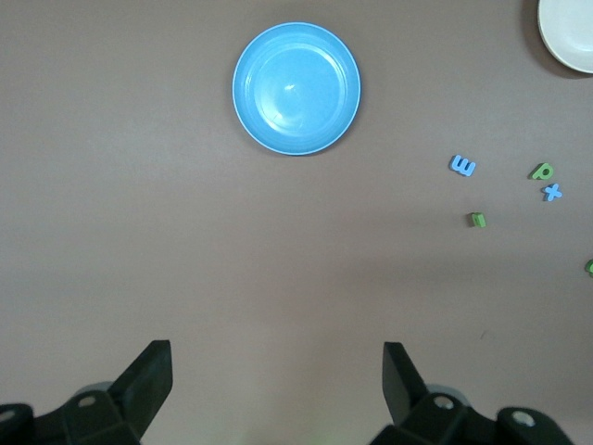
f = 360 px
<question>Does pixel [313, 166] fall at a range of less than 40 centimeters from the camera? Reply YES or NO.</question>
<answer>NO</answer>
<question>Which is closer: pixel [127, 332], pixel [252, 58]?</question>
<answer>pixel [252, 58]</answer>
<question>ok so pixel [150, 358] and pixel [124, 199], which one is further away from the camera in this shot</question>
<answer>pixel [124, 199]</answer>
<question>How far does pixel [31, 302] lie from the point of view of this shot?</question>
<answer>about 64.1 centimeters</answer>
